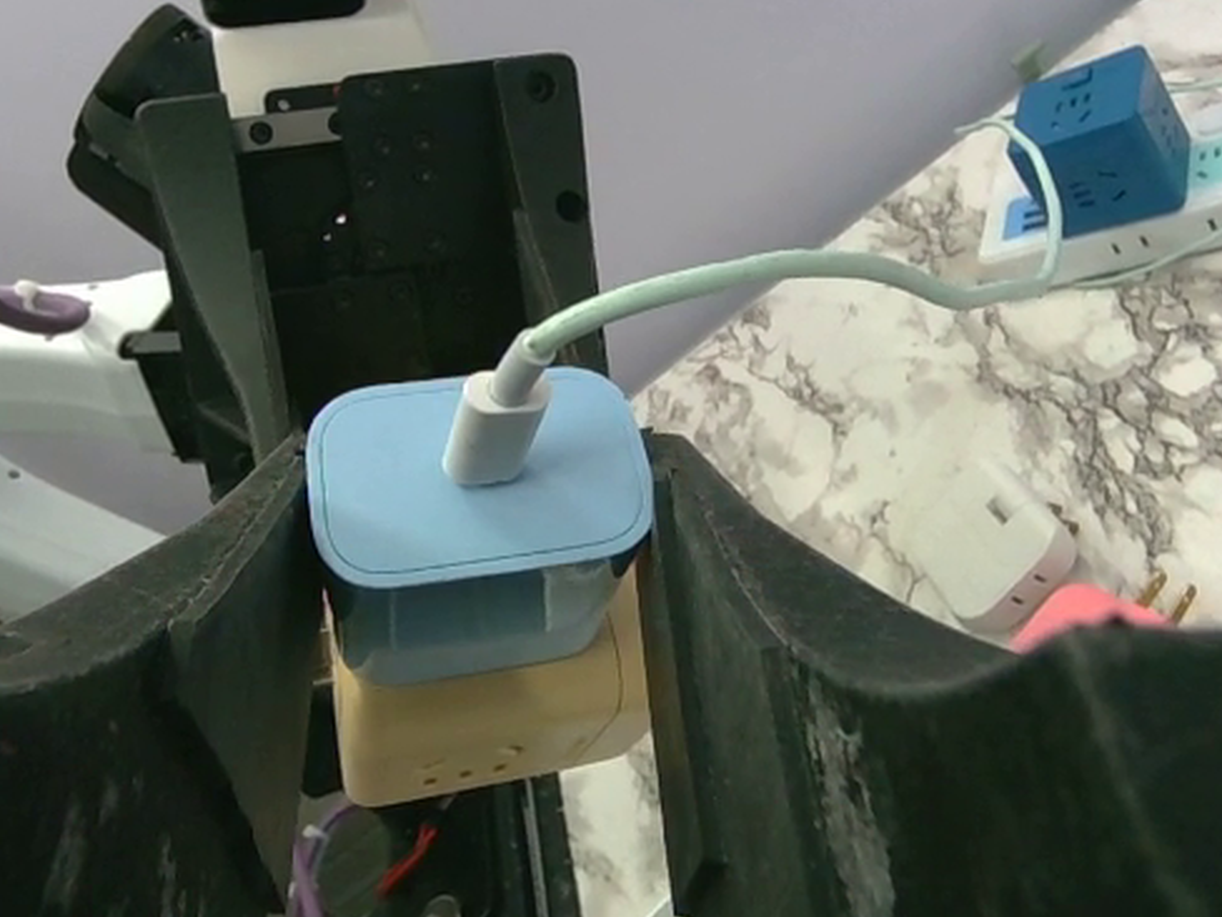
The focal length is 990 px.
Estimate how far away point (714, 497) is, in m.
0.113
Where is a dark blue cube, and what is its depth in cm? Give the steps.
Position in the image: (1103, 121)
Edge pixels: (1078, 66), (1138, 220)
Apparent size = sqrt((1138 - 1078)^2 + (220 - 66)^2) = 165 px
True size: about 8.0 cm
Distance from the camera = focal length * true size / apparent size = 990 * 8.0 / 165 = 48.0 cm
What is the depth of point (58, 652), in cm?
7.1
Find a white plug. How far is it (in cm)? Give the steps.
Position in the image: (987, 542)
Edge pixels: (939, 499), (1040, 600)
Apparent size = sqrt((1040 - 939)^2 + (600 - 499)^2) = 143 px
True size: about 6.2 cm
Distance from the camera = focal length * true size / apparent size = 990 * 6.2 / 143 = 42.9 cm
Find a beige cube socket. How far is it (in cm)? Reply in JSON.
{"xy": [459, 735], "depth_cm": 15.2}
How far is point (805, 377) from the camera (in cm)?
61.4
